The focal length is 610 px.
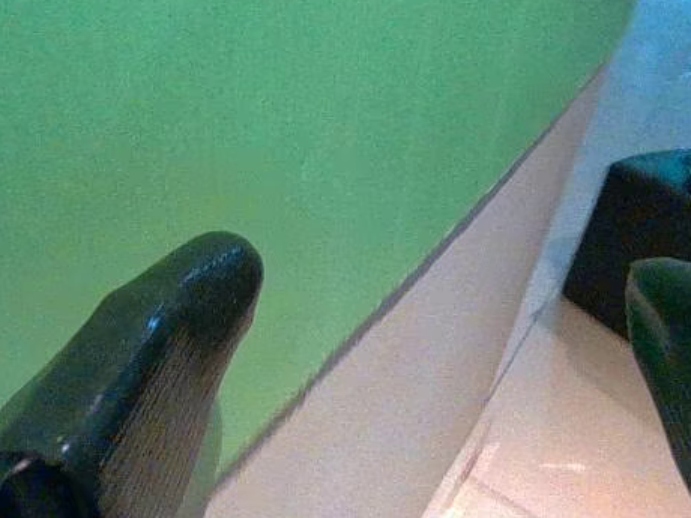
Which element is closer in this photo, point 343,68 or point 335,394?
point 343,68

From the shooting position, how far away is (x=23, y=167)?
9.7 centimetres

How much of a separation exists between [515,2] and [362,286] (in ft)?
0.438

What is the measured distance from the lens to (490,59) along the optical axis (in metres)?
0.243

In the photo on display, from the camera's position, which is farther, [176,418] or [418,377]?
[418,377]

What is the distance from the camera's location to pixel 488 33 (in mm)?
230

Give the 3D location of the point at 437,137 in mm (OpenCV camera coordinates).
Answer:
(36, -46, 229)

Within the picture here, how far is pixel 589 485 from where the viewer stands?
0.820m

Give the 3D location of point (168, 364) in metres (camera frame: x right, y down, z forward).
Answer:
(-0.020, 0.012, 0.074)

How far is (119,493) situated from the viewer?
6.7 cm

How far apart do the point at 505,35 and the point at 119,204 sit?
191 mm

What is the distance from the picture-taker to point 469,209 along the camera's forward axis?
12.06 inches

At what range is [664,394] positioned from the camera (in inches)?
3.41

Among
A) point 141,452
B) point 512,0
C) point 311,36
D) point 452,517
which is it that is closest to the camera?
point 141,452

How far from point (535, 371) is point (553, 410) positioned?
6.5 centimetres

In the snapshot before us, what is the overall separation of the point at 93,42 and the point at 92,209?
1.12 inches

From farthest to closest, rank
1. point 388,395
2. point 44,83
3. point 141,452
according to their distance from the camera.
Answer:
1. point 388,395
2. point 44,83
3. point 141,452

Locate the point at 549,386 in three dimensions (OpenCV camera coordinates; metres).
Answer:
(0.308, 0.193, 0.916)

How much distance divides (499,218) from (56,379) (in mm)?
337

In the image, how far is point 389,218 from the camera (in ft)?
0.726

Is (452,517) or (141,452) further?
(452,517)

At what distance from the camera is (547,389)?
2.991ft
